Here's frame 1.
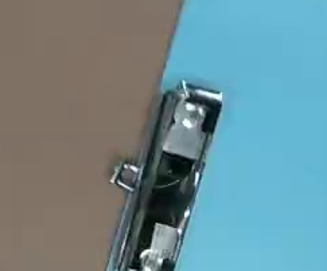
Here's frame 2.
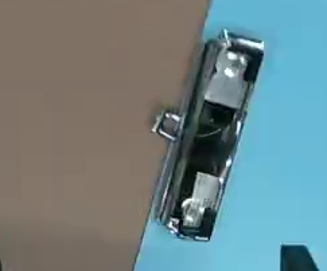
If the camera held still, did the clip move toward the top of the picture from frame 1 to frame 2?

yes

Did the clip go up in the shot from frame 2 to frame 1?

no

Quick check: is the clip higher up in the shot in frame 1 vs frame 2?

no

